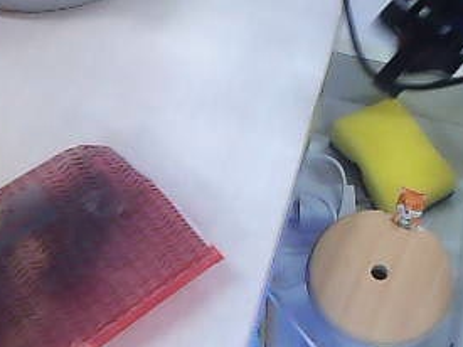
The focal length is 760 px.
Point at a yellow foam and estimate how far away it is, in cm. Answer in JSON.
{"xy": [377, 135], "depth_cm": 65.9}
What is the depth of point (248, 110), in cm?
50.4
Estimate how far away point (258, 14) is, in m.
0.55
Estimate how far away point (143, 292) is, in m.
0.41
